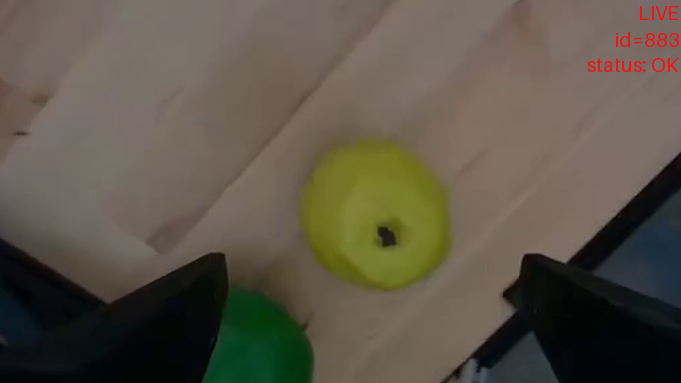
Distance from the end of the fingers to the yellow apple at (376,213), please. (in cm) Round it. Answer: approximately 8 cm
